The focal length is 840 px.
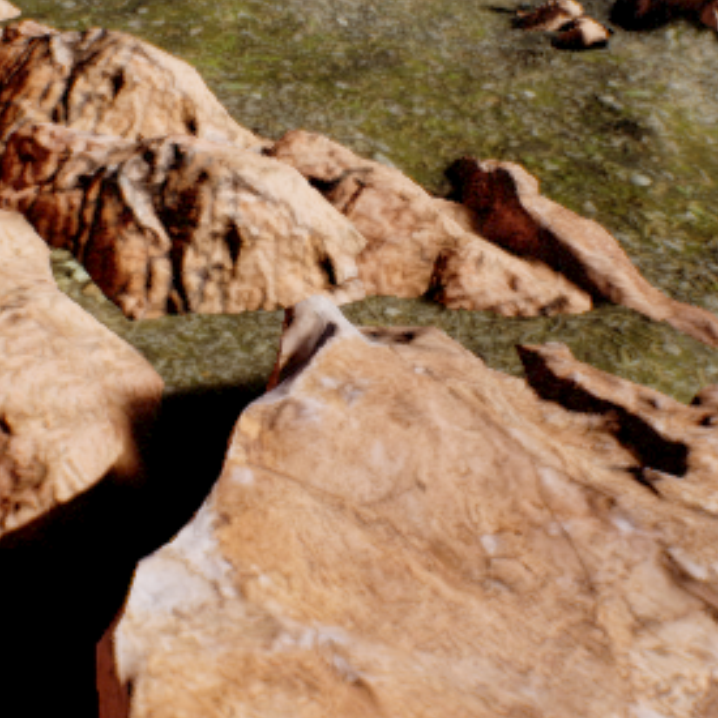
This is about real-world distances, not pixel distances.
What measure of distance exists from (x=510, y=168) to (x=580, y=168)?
513cm

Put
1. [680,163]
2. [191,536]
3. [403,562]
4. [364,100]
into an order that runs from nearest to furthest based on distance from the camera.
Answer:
[191,536] → [403,562] → [680,163] → [364,100]

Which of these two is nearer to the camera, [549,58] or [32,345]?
[32,345]

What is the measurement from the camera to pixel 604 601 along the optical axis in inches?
806

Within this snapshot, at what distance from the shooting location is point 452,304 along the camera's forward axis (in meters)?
40.7

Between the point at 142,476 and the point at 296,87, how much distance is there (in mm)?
39845

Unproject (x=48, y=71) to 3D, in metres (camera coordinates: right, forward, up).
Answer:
(-18.76, 47.75, 17.45)

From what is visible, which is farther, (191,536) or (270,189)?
(270,189)

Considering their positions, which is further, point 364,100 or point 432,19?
point 432,19

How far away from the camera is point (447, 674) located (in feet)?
56.3

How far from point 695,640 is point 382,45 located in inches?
2376

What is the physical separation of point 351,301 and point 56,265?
550 inches

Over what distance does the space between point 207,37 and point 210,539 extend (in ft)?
189

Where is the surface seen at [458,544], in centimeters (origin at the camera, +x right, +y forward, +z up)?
(245, 2198, -445)

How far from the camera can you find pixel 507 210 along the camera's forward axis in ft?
151

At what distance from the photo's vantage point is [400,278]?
1639 inches

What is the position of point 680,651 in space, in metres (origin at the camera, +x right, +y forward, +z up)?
(6.87, 19.36, -6.08)

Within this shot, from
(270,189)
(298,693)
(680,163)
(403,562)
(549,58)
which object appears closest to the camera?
(298,693)

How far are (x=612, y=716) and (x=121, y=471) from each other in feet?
58.0

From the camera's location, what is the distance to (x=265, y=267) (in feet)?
129

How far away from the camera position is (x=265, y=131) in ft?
179

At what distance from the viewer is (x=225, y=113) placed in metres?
51.6

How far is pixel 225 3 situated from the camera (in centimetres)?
7127
